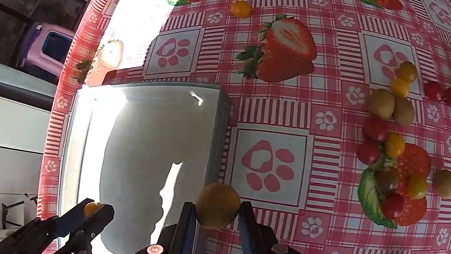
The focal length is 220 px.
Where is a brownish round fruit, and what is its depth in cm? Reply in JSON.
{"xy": [218, 202], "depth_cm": 11.2}
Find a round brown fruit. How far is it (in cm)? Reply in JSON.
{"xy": [380, 102], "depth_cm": 13.6}
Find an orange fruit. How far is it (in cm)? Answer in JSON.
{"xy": [241, 9], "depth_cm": 19.8}
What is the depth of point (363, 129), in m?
0.150
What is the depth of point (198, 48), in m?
0.226
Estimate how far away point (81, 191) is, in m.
0.260
